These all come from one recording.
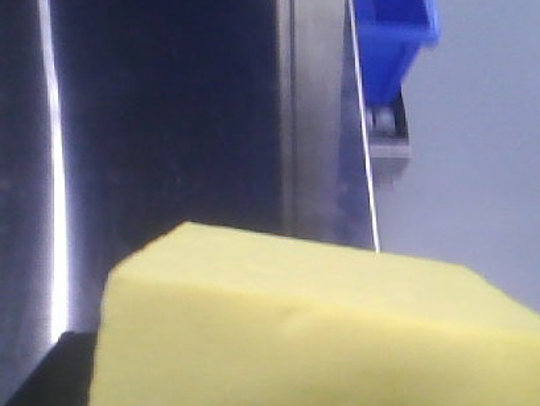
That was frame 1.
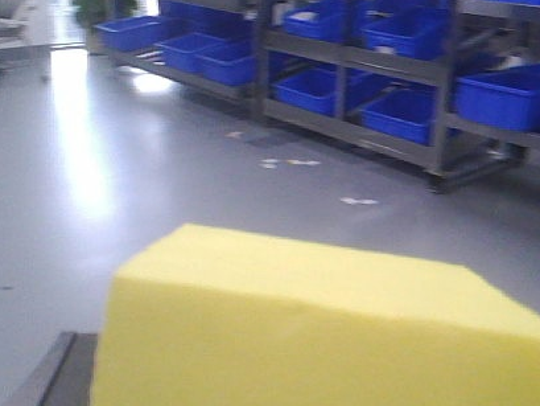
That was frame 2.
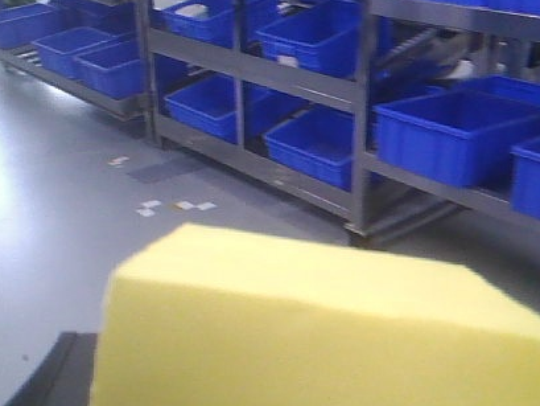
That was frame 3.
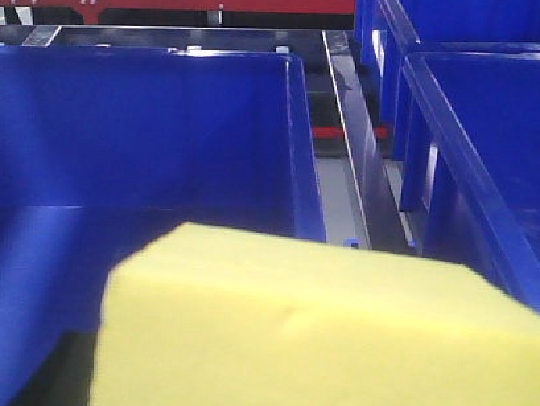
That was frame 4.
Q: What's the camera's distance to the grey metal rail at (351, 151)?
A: 80 centimeters.
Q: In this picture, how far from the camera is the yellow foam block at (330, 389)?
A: 8 centimeters.
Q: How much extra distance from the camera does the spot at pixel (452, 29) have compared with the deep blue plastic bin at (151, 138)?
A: 36 centimeters.
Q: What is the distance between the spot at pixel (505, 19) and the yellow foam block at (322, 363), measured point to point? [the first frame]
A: 151 centimeters.
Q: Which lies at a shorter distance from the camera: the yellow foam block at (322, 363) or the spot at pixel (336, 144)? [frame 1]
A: The yellow foam block at (322, 363).
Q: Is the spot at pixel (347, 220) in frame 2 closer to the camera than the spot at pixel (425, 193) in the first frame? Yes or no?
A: No.
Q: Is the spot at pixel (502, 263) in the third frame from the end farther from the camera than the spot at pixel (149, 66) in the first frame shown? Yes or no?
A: Yes.
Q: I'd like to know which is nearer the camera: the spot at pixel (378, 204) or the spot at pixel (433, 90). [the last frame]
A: The spot at pixel (433, 90).
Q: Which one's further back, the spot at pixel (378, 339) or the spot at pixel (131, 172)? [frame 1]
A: The spot at pixel (131, 172).
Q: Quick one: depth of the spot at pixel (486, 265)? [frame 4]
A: 38 centimeters.
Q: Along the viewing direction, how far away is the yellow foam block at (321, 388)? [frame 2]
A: 8 centimeters.
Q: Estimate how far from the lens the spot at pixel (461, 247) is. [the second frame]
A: 237 centimeters.
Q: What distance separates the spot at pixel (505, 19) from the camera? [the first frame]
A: 143 centimeters.
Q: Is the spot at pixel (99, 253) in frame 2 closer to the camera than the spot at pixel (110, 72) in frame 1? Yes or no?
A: No.
